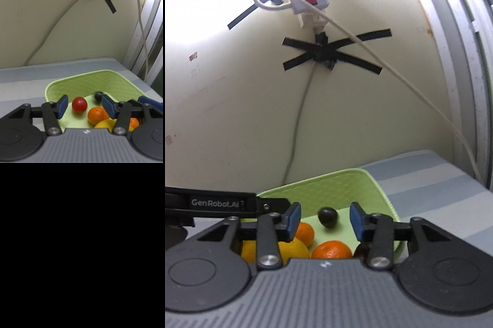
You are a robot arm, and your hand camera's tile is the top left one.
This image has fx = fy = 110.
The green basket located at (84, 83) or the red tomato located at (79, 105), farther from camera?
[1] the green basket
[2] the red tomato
1
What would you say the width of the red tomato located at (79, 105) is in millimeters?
29 millimetres.
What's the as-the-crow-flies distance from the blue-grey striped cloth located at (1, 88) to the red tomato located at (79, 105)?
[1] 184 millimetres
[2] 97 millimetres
1
